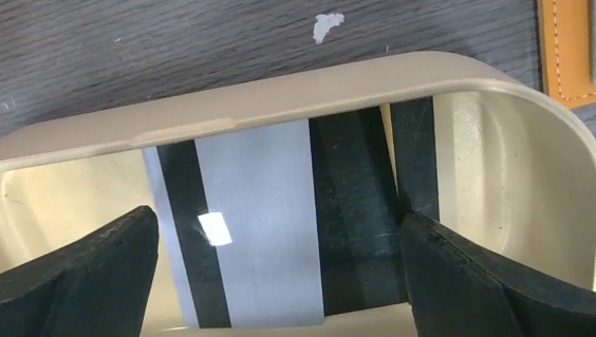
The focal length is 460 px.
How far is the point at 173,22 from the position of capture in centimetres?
13.4

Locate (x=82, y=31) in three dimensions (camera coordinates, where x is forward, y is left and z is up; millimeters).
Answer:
(136, 65, 42)

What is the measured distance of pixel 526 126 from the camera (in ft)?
0.435

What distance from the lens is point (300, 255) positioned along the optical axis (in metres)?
0.160

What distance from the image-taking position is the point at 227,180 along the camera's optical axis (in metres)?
0.148

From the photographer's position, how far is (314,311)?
0.556 ft

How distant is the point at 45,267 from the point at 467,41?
0.409ft

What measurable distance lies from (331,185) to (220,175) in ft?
0.118

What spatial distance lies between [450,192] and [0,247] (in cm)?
15.7

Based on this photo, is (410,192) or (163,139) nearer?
(163,139)

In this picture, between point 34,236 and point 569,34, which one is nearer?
point 569,34

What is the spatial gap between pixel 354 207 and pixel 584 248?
0.064m

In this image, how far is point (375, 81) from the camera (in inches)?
4.31

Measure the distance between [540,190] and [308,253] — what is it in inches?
2.97

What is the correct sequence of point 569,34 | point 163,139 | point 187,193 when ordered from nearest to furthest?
point 163,139, point 569,34, point 187,193

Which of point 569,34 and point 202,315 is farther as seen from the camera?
point 202,315

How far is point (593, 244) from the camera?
0.114 metres

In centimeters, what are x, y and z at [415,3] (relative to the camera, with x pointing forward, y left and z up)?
(13.1, -3.4, 4.7)

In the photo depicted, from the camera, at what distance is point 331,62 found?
13.9cm

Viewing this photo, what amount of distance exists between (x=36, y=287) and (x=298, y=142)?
8.2 centimetres

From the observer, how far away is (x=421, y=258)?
0.128m

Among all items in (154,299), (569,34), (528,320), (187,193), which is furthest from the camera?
(154,299)

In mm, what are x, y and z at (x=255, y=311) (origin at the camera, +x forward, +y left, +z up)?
(171, 16, -53)
